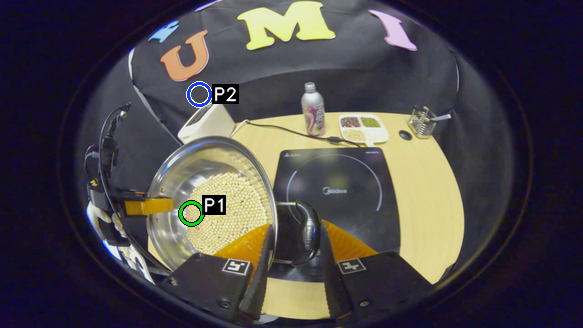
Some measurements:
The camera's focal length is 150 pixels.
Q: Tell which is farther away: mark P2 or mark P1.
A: mark P2
